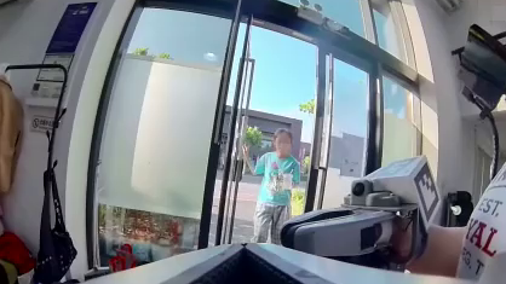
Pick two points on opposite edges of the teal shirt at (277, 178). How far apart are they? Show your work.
Real size ≈ 38.9 cm
Edges: (277, 158), (277, 204)
Apparent size = 204 - 158 = 46 px
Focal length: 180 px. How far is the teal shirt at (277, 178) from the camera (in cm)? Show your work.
Depth = focal length · real size / apparent size = 180 · 38.9 / 46 = 152.2 cm
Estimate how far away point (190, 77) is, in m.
1.425
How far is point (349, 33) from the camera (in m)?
1.574
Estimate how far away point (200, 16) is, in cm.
143.7
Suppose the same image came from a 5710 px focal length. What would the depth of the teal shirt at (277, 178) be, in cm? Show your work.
Depth = focal length · real size / apparent size = 5710 · 38.9 / 46 = 4828.7 cm
